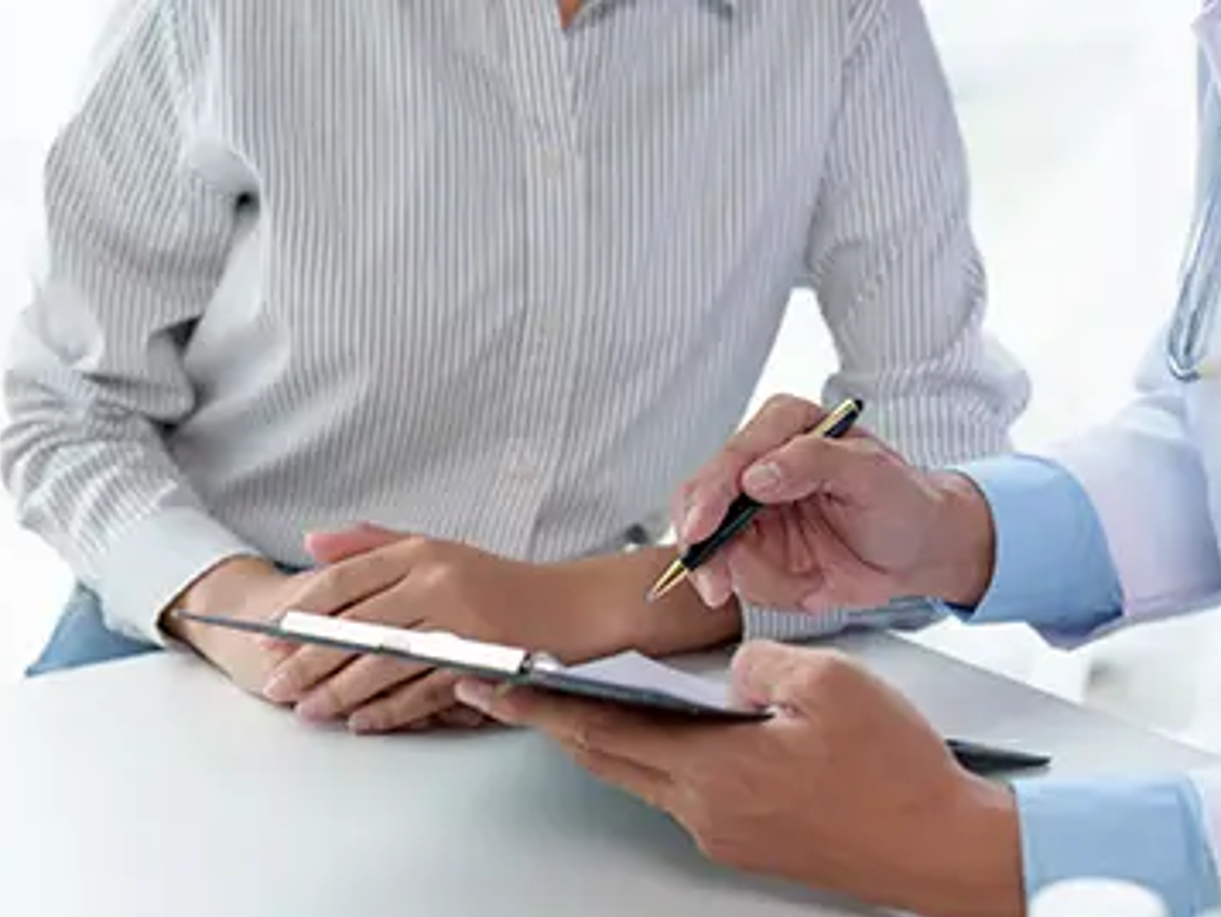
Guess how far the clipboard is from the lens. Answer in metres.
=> Approximately 1.36 m.
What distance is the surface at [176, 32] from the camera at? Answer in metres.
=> Approximately 1.67 m.
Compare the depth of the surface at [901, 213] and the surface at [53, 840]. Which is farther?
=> The surface at [901, 213].
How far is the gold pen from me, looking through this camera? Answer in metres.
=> Approximately 1.53 m.
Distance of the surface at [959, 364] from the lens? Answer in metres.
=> Approximately 1.73 m.
